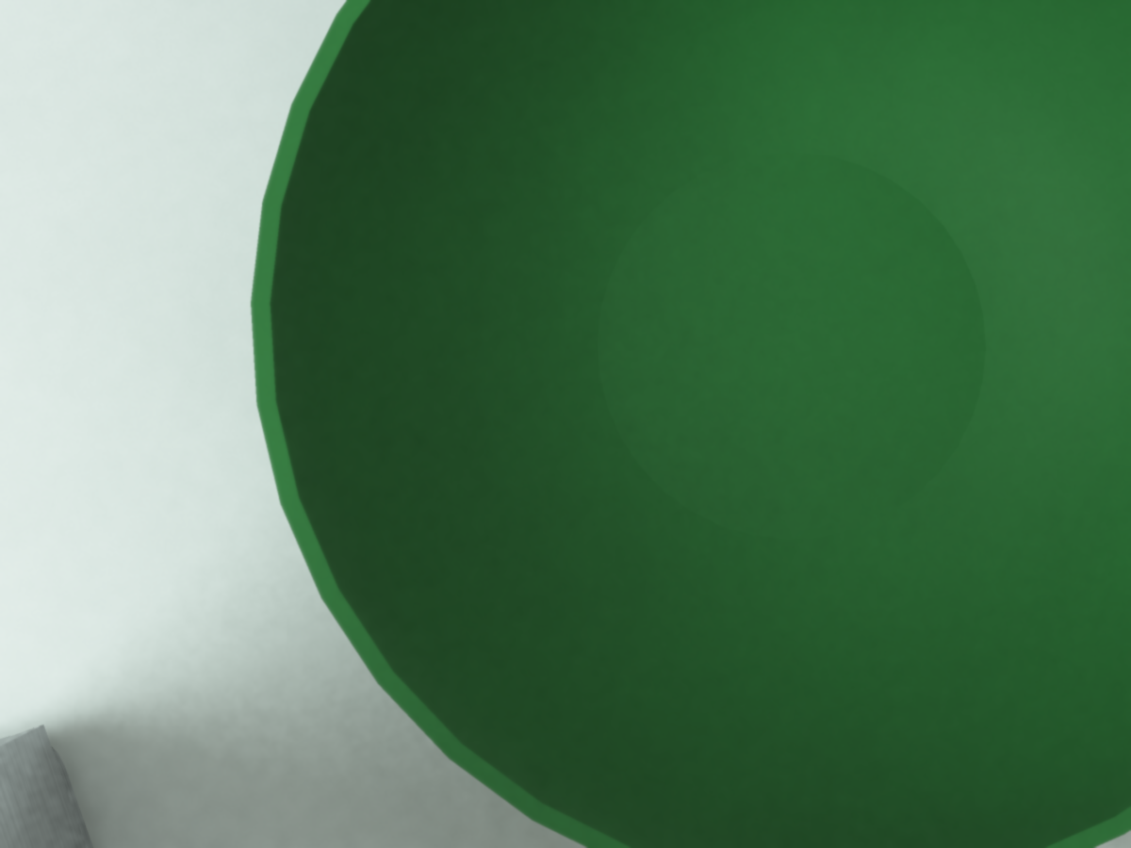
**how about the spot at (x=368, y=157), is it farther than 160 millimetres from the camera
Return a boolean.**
true

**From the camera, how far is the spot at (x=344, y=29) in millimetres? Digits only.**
294

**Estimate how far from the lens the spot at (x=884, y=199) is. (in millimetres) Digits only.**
356

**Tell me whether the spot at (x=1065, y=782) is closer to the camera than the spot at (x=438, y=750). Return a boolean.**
true

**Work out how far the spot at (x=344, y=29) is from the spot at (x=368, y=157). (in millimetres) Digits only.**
31

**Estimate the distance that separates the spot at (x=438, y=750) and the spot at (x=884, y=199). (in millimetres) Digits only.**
133

